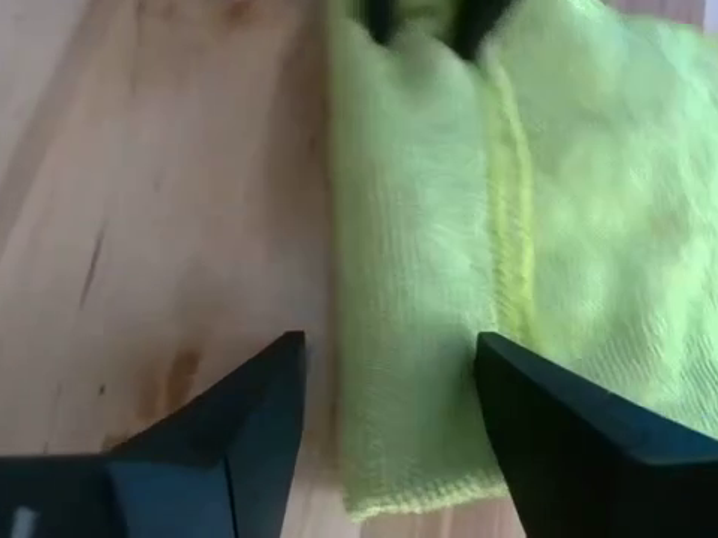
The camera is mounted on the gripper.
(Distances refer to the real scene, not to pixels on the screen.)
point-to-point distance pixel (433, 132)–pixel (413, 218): 1.0in
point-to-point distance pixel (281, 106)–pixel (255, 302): 1.9in
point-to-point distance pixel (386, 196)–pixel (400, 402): 1.9in
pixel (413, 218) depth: 4.6in
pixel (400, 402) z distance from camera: 4.1in
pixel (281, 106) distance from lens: 4.5in
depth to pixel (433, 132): 4.9in
